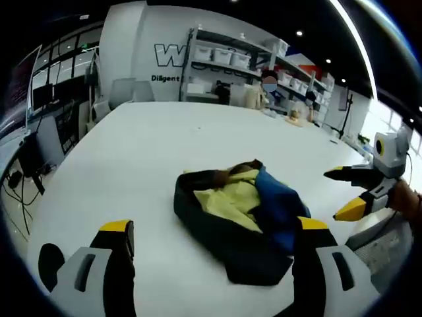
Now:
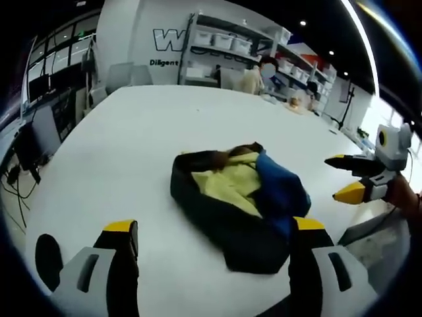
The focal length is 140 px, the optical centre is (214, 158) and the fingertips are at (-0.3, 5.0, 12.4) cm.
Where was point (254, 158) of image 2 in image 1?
[254, 175]
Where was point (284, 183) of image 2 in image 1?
[283, 199]
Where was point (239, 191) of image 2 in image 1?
[240, 208]
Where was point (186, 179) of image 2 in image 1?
[188, 197]
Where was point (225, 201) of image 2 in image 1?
[226, 218]
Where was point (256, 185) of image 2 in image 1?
[256, 201]
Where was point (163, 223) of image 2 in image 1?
[166, 239]
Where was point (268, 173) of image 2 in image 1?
[267, 189]
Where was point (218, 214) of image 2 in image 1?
[220, 230]
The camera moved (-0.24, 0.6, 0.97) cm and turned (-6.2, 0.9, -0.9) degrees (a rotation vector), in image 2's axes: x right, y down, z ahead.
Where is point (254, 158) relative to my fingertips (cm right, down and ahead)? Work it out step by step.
In image 1: (254, 175)
Lens distortion: small
Without the rotation = (254, 175) rotated by (6.2, -0.9, 0.9) degrees = (251, 160)
Parallax in x = 251 - 254 = -3 px, too small to triangulate
Depth by eye: about 26.5 cm
Right of the camera: about 7.8 cm
Down from the camera: about -0.1 cm
Offset = (right, down, depth) - fingertips = (7.8, -0.1, 26.5) - (-0.3, 5.0, 12.4) = (8.1, -5.1, 14.1) cm
Between the fingers? no
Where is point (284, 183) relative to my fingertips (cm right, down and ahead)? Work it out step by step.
In image 1: (283, 199)
Lens distortion: too large to triangulate
Depth by eye: about 18.2 cm
Right of the camera: about 10.2 cm
Down from the camera: about 3.7 cm
Offset = (right, down, depth) - fingertips = (10.2, 3.7, 18.2) - (-0.3, 5.0, 12.4) = (10.5, -1.3, 5.8) cm
Between the fingers? no
